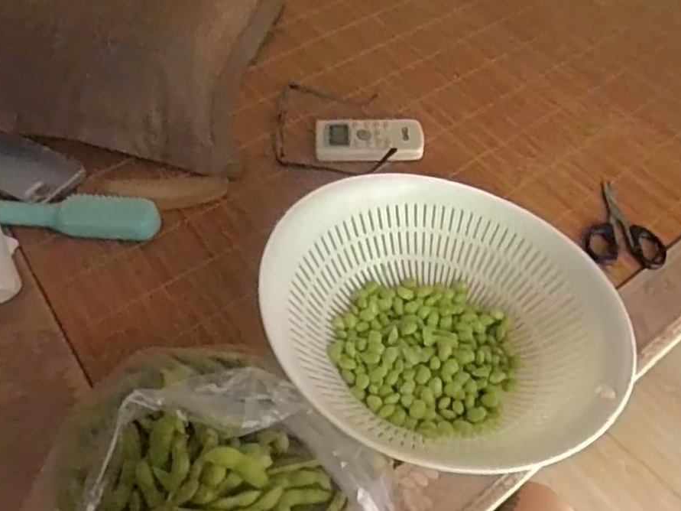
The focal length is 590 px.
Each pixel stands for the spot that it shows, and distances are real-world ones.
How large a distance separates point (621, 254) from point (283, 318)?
354 millimetres

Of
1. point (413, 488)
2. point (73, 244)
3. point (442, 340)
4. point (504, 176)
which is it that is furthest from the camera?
point (504, 176)

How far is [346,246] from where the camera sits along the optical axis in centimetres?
54.5

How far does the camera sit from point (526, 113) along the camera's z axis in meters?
0.736

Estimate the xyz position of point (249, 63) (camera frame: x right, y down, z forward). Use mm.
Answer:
(-122, -258, 801)

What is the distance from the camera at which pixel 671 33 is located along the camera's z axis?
85.2 centimetres

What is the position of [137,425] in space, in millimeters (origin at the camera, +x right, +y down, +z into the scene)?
(-142, 119, 422)

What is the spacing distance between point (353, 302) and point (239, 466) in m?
0.186

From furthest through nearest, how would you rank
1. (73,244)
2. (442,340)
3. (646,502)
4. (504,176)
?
(646,502) > (504,176) > (73,244) > (442,340)

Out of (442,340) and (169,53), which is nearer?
(442,340)

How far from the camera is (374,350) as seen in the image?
50.0 cm

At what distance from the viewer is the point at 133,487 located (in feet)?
1.358

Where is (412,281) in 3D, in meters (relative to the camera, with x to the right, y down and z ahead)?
(0.069, 0.025, 0.567)

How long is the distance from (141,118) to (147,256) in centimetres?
17.8

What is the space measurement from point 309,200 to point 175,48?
34.4 centimetres

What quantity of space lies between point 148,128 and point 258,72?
184 mm

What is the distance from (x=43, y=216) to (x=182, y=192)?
0.136 meters

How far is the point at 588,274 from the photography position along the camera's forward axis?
47.7 centimetres

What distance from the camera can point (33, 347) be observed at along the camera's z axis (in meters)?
0.545

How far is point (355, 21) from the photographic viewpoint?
0.873m

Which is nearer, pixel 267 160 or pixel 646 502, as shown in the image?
pixel 267 160

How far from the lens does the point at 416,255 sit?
1.850 ft

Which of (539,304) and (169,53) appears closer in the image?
(539,304)
